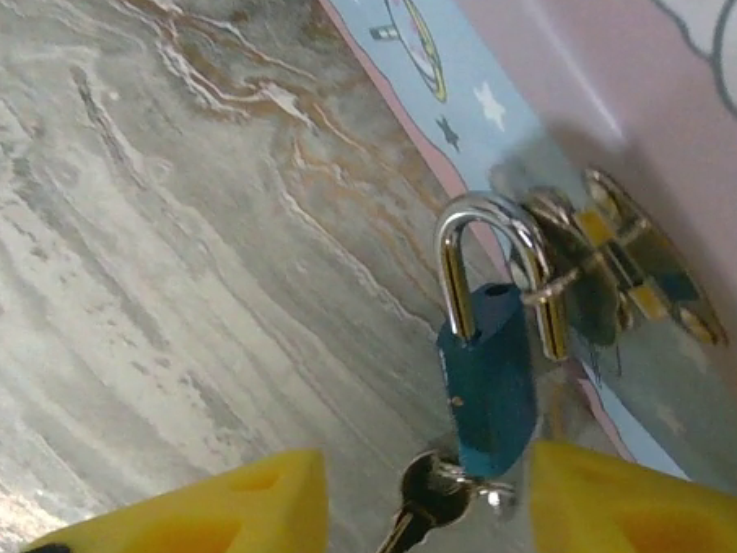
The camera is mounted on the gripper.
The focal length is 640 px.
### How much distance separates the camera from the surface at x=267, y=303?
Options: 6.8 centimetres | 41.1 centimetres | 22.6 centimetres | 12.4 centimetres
12.4 centimetres

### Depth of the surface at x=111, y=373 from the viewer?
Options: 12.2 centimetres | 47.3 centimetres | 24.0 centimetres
12.2 centimetres

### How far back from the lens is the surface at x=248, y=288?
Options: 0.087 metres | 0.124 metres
0.124 metres

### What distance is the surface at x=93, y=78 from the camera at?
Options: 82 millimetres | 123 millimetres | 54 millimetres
123 millimetres

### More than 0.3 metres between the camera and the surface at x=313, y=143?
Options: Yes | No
No

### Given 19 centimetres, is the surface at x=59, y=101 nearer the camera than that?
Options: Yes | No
Yes

